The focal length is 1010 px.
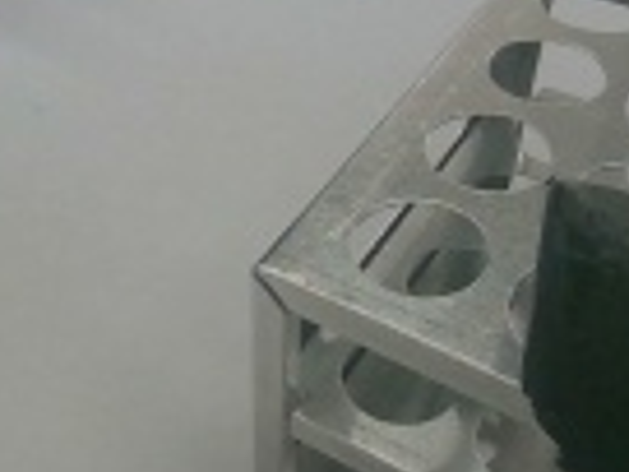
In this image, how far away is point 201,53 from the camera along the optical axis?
299 mm

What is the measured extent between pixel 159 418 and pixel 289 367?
0.064 m

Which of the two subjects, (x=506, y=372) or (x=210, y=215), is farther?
(x=210, y=215)

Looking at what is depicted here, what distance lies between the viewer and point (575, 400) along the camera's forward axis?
0.098 meters

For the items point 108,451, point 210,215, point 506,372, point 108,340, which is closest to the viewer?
point 506,372

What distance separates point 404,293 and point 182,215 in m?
0.120

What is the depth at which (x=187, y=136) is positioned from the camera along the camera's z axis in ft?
0.894

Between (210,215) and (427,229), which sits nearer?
(427,229)

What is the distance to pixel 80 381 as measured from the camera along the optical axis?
0.215 metres

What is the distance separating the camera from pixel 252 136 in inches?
10.77

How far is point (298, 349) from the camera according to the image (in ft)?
0.505

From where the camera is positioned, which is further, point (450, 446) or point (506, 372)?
point (450, 446)

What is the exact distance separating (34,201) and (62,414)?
6.7 cm

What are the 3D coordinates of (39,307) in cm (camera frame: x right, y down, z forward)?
(-6.4, 1.7, 22.8)

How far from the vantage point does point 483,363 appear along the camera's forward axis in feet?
0.434

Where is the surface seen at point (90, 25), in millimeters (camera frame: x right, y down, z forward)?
(-70, -65, 308)

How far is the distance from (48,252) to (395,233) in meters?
0.119

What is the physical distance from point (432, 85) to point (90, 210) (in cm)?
11.1

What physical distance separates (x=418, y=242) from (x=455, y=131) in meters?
0.030

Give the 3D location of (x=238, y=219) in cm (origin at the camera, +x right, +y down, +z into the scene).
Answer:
(-2.0, -0.4, 25.2)

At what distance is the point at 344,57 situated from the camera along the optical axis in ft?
0.984

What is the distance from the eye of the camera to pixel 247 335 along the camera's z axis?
22.6 cm

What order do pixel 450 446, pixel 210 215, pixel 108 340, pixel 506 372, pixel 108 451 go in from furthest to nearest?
pixel 210 215 > pixel 108 340 > pixel 108 451 > pixel 450 446 > pixel 506 372
